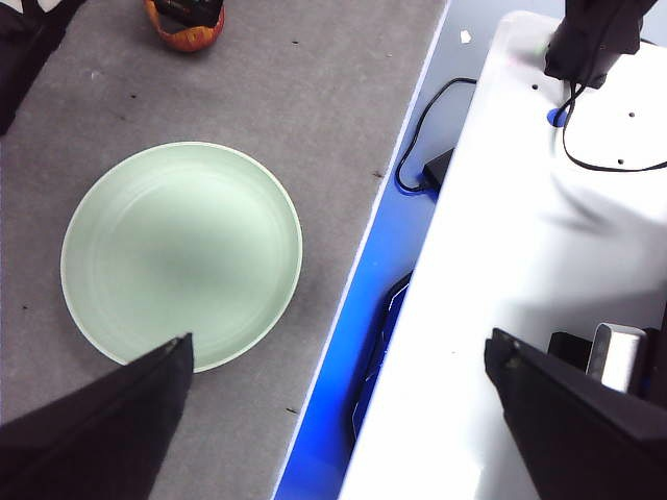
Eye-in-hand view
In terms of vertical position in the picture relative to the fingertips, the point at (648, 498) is further down.
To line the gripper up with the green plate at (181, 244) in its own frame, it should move 6 in to the left and 3 in down.
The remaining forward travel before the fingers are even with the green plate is 11 in.
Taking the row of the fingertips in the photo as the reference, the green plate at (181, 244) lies above it.
